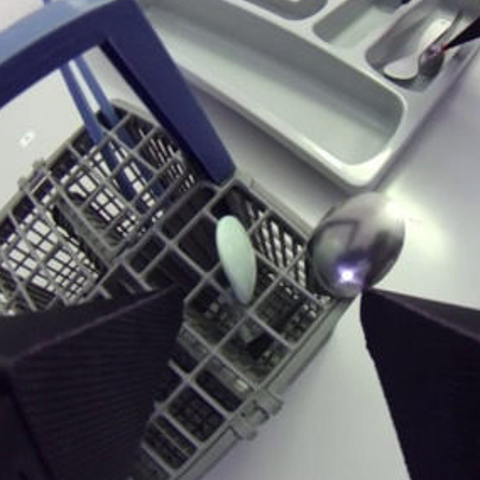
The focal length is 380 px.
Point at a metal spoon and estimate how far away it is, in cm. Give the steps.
Location: (357, 242)
Endpoints: (318, 283), (394, 206)
Span in the image = √((394 - 318)² + (283 - 206)²) = 108 px
Real span ≈ 3.3 cm
Distance from the camera = focal length × real span / span in the image = 380 × 3.3 / 108 = 11.6 cm
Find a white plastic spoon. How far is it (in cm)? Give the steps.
Location: (234, 259)
Endpoints: (229, 214), (246, 302)
Span in the image = √((246 - 229)² + (302 - 214)²) = 90 px
Real span ≈ 2.6 cm
Distance from the camera = focal length × real span / span in the image = 380 × 2.6 / 90 = 11.0 cm
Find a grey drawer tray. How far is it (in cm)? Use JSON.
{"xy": [305, 90], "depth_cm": 32.0}
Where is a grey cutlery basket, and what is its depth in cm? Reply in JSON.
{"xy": [51, 225], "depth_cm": 14.4}
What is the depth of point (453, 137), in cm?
28.4
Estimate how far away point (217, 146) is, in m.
0.131
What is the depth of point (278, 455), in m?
0.195
